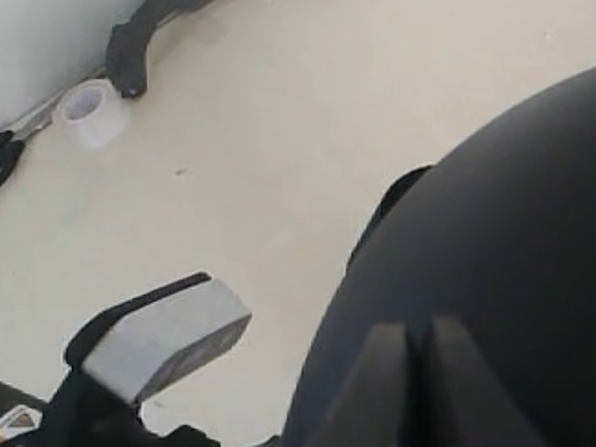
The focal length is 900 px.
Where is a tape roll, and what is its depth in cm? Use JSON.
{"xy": [89, 113], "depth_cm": 78.0}
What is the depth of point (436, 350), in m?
0.106
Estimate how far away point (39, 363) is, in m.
0.646
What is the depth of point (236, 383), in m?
0.582
